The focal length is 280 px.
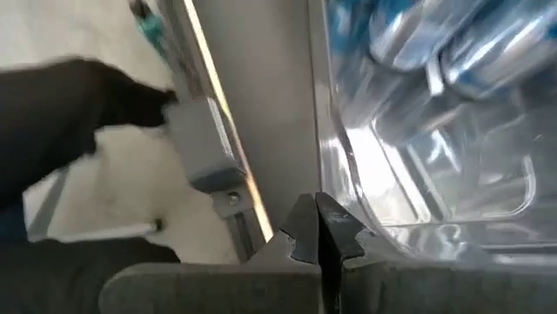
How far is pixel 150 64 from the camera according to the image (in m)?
1.159

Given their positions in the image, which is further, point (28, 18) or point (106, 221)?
point (28, 18)

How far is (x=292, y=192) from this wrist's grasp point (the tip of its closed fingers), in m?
0.090

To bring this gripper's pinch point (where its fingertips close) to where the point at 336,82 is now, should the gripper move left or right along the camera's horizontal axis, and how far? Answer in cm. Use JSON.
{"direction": "right", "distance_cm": 3.1}

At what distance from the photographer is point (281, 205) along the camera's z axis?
0.645 feet

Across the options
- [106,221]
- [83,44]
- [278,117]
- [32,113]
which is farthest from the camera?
[83,44]

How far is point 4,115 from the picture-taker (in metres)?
0.349

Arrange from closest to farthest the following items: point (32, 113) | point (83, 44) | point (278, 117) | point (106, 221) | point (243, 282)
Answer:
point (243, 282) < point (278, 117) < point (32, 113) < point (106, 221) < point (83, 44)

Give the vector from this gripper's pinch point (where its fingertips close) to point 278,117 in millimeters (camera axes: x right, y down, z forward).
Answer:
(-13, -49, 101)

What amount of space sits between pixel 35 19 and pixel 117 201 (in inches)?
36.26

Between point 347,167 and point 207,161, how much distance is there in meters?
0.108

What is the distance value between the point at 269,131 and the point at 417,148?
116mm

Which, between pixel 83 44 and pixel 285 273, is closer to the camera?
pixel 285 273

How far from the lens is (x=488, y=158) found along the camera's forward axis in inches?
8.58

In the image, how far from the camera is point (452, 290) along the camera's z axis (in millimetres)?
35

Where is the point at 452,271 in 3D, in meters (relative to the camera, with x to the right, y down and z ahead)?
(0.021, 0.014, 0.035)

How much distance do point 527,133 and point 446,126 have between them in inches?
2.40

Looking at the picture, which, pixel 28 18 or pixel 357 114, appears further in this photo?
pixel 28 18

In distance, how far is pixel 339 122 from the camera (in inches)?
8.47

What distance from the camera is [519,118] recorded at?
0.220 metres

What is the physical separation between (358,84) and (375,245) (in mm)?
177

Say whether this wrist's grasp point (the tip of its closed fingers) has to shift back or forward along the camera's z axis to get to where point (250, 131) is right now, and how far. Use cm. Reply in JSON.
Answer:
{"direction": "forward", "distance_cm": 9.7}

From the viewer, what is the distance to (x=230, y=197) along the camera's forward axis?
189mm

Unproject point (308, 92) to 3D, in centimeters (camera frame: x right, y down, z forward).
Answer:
(2.0, -5.0, 21.6)

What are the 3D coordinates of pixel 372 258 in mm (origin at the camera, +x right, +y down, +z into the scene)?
(19, 21, 61)

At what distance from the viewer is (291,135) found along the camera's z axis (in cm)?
20.8

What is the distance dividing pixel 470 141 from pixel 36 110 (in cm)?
50.5
